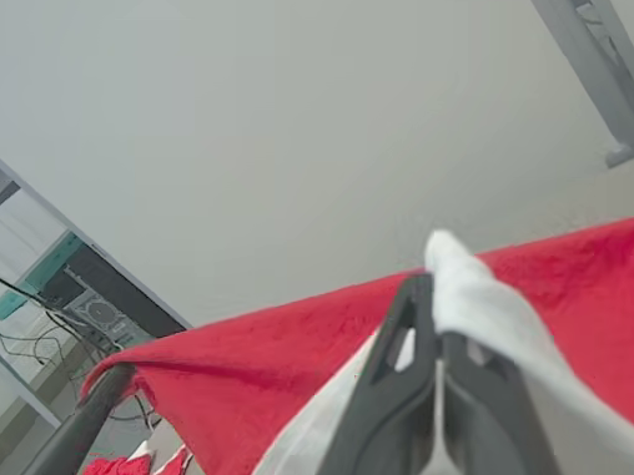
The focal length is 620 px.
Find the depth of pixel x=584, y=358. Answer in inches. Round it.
11 in.

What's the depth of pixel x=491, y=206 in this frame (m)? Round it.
0.84 m.

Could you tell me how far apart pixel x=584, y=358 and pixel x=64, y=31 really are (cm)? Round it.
87 cm.

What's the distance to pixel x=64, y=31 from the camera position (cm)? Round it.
92 cm.

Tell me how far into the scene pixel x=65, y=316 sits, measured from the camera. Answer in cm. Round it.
168 cm.

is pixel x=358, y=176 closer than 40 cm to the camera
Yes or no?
No.

